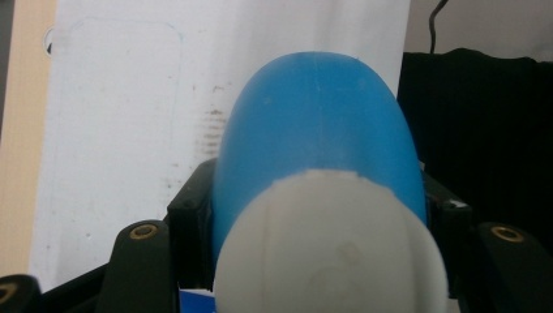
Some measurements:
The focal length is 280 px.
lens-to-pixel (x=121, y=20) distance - 0.408 m
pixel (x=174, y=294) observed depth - 0.053 m
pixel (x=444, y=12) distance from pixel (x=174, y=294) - 1.178 m
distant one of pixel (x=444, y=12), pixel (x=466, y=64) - pixel (x=444, y=12)
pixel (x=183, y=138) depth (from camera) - 0.401 m
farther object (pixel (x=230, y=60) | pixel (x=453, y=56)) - pixel (x=453, y=56)
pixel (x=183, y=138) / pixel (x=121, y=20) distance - 0.196 m
